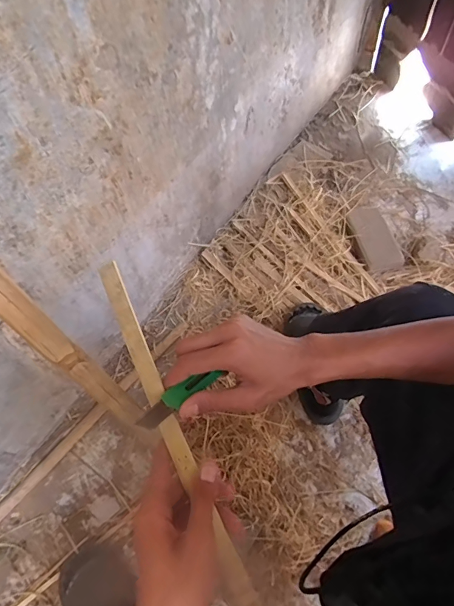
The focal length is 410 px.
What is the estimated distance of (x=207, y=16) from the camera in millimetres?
745

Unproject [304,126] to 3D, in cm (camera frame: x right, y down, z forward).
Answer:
(26.0, -58.8, 136.9)

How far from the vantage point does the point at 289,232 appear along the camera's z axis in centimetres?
116.1

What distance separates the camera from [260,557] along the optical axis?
2.652ft

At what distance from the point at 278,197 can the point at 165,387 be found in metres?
0.95

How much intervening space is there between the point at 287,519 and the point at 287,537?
0.111 feet

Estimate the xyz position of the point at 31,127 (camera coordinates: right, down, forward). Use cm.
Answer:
(-26.8, -24.1, 56.2)

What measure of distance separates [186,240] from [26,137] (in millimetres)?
540

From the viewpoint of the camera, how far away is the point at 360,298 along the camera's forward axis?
3.441 ft

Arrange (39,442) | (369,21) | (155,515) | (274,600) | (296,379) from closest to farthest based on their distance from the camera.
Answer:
(155,515)
(296,379)
(274,600)
(39,442)
(369,21)

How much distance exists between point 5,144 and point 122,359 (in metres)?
0.61

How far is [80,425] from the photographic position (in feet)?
3.18

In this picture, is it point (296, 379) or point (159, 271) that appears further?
point (159, 271)

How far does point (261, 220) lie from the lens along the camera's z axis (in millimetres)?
1194

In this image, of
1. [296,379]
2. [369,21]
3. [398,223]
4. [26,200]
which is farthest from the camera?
[369,21]

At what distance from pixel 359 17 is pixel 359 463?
1.34 m

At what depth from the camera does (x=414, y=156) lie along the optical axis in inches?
50.75

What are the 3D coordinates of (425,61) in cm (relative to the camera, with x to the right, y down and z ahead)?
(63.3, -77.3, 131.1)

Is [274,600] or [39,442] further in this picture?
[39,442]

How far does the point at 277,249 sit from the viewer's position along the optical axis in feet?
3.70

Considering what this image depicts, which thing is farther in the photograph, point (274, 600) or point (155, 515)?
point (274, 600)

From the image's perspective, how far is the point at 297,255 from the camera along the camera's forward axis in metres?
1.11

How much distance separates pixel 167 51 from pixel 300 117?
713 mm
